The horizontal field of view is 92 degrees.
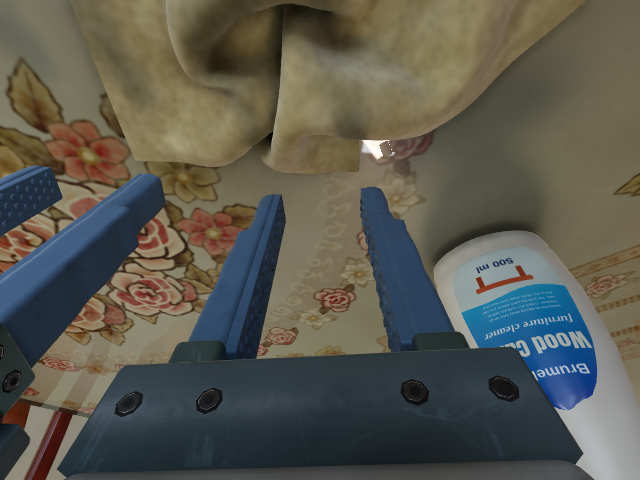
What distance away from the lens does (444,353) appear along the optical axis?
6.1 cm

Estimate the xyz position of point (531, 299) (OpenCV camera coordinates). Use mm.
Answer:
(143, 40, 210)

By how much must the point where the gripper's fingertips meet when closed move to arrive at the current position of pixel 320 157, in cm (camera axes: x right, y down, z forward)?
(-0.1, -3.6, 3.8)

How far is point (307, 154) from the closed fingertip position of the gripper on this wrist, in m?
0.05

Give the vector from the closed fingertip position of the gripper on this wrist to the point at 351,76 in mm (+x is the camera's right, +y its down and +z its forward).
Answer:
(14, -59, -20)

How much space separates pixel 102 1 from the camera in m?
0.15

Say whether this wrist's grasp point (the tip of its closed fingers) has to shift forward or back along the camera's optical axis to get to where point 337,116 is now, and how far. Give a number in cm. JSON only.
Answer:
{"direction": "back", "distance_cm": 2.2}

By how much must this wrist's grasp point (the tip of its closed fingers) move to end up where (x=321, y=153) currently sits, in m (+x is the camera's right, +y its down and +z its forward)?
(0.000, -0.038, 0.036)

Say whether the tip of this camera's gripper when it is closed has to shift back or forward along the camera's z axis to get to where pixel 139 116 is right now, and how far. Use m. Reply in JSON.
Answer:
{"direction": "forward", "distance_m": 0.019}

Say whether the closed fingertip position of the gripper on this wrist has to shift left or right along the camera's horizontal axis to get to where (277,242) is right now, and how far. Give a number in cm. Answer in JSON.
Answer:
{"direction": "left", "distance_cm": 2.0}

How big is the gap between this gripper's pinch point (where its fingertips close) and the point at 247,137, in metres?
0.06

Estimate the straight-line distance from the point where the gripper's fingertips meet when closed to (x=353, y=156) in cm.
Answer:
5.5

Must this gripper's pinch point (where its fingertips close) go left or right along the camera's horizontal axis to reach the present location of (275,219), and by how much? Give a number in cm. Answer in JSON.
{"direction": "left", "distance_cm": 2.1}

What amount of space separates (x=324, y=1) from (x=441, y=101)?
7.1 cm

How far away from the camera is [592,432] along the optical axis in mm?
164

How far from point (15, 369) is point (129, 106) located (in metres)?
0.16

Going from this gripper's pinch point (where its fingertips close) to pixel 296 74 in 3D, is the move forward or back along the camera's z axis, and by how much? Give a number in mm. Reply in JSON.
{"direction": "back", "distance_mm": 27}

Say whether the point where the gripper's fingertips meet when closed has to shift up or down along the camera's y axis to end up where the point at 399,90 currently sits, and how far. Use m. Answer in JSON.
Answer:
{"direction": "up", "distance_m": 0.054}

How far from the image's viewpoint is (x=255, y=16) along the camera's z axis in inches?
5.94

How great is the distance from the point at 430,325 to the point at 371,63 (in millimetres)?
134
